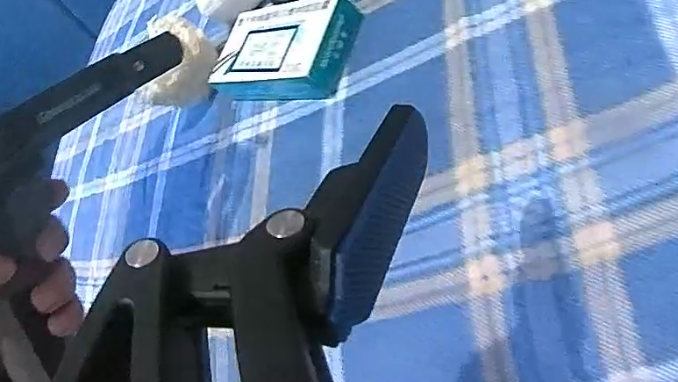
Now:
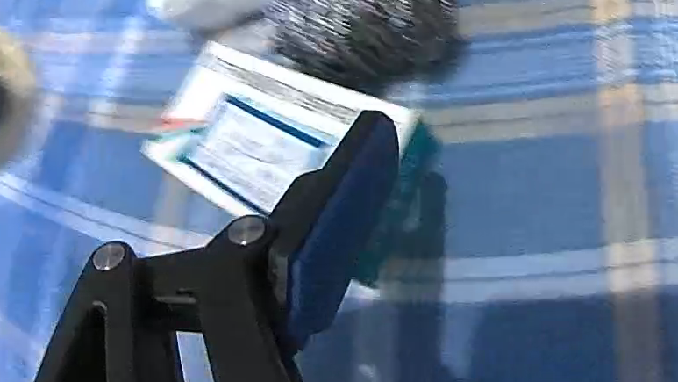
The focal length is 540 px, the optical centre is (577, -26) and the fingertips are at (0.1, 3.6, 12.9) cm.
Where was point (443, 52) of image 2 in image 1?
out of view
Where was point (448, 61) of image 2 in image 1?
out of view
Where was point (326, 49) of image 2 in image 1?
out of view
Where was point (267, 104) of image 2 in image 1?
[270, 23]
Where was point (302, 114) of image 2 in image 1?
[289, 18]
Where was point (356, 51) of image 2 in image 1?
out of view
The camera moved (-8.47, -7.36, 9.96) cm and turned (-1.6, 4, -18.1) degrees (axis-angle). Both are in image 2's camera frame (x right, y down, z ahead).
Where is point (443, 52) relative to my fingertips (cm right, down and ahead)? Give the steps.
Same point in image 1: out of view, so can't triangulate
Estimated depth ~ 16.2 cm
Right of the camera ~ -4.2 cm
Down from the camera ~ 2.4 cm
From the fingertips = (right, down, depth) - fingertips = (-4.2, 2.4, 16.2) - (0.1, 3.6, 12.9) = (-4.3, -1.2, 3.3) cm
Between the fingers? no
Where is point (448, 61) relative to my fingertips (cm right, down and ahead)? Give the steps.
Same point in image 1: out of view, so can't triangulate
Estimated depth ~ 17.1 cm
Right of the camera = (x - centre x) * depth / focal length = (448 - 577) * 17.1 / 540 = -4.1 cm
Down from the camera = (y - centre y) * depth / focal length = (61 - (-26)) * 17.1 / 540 = 2.8 cm
From the fingertips = (right, down, depth) - fingertips = (-4.1, 2.8, 17.1) - (0.1, 3.6, 12.9) = (-4.2, -0.8, 4.2) cm
Between the fingers? no
